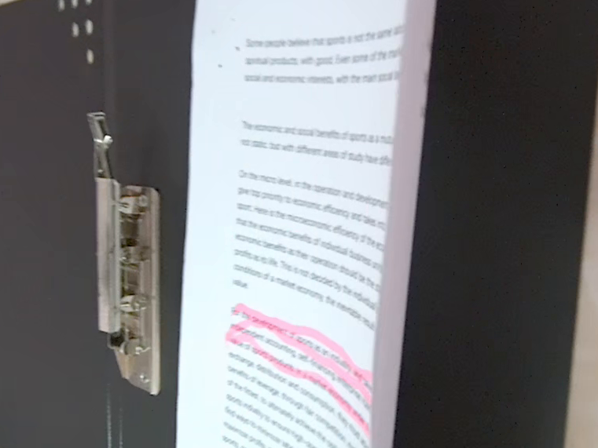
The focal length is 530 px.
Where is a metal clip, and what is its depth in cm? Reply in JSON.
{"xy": [125, 203], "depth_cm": 26.6}
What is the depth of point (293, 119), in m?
0.208
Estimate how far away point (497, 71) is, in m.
0.161
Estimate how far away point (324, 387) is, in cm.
20.8
